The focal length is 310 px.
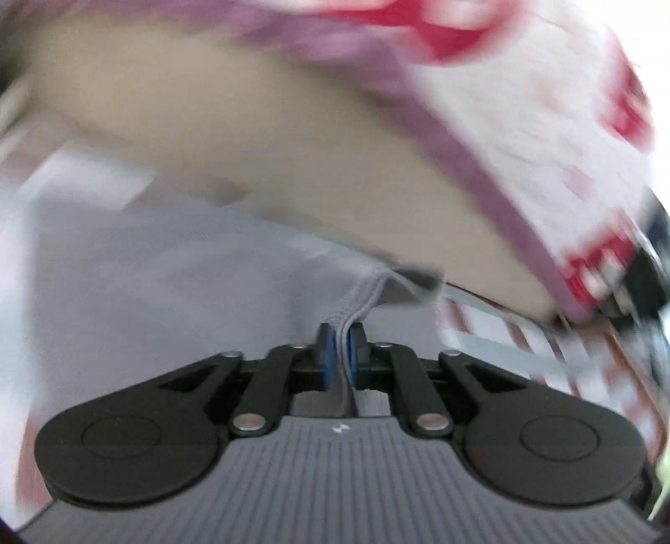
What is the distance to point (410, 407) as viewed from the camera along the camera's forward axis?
2.78 inches

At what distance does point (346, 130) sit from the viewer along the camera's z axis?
30.7 cm

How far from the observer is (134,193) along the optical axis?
26.3 cm

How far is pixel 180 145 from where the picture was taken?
0.299m

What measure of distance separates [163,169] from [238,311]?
0.680 feet

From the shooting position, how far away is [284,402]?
2.95 inches

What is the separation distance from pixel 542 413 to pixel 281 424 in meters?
0.064

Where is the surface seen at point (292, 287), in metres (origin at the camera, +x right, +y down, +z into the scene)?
(-0.047, 0.018, 0.296)

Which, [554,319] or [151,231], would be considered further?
[554,319]

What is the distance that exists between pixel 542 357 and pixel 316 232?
529 mm

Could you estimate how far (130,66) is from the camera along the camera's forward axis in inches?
8.80

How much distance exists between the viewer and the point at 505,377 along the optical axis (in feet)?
0.258

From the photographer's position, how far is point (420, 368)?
89 millimetres

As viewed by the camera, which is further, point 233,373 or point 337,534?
point 233,373

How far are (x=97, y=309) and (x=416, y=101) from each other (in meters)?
0.337

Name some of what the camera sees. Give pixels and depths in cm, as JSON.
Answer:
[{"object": "grey garment", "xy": [167, 293], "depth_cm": 21.6}]

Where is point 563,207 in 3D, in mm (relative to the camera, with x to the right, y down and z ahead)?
(357, -98, 407)

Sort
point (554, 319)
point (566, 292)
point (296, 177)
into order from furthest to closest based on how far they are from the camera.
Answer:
point (554, 319), point (566, 292), point (296, 177)
